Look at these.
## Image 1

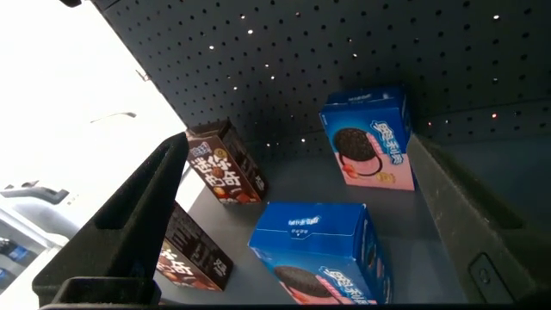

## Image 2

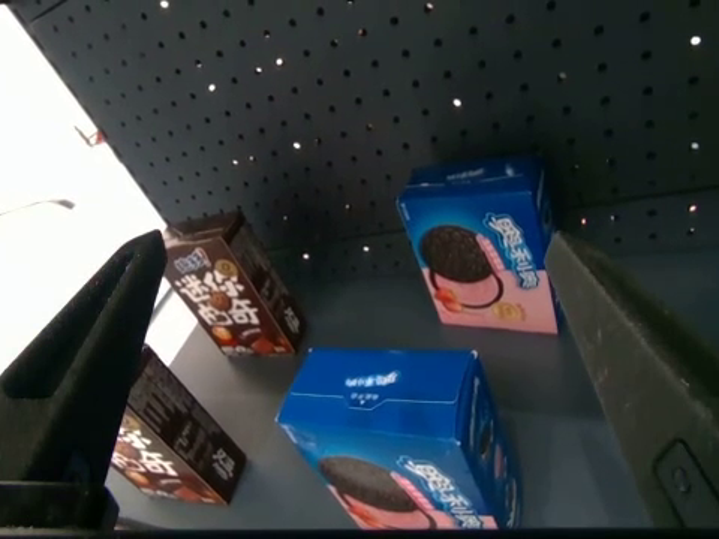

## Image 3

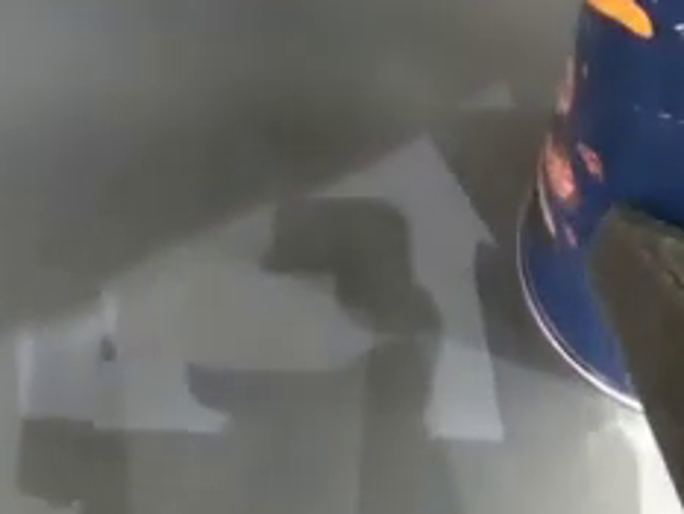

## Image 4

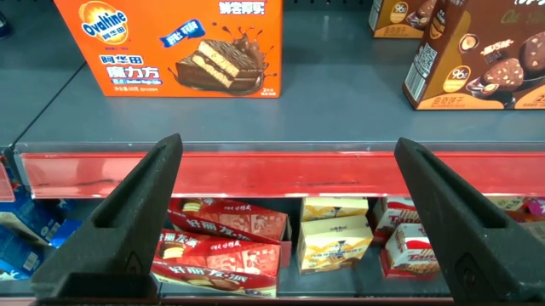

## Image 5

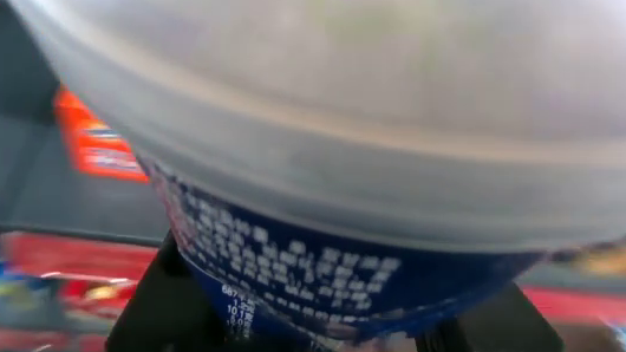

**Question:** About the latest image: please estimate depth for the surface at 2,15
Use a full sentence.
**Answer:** The surface at 2,15 is at a depth of 45.1 cm.

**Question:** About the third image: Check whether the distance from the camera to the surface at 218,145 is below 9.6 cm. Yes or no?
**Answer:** no

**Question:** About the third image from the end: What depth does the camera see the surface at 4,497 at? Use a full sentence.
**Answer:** The surface at 4,497 appears at a camera distance of 19.6 cm.

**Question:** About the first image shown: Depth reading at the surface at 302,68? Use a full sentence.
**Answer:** In camera coordinates, the surface at 302,68 has a depth of 40.3 cm.

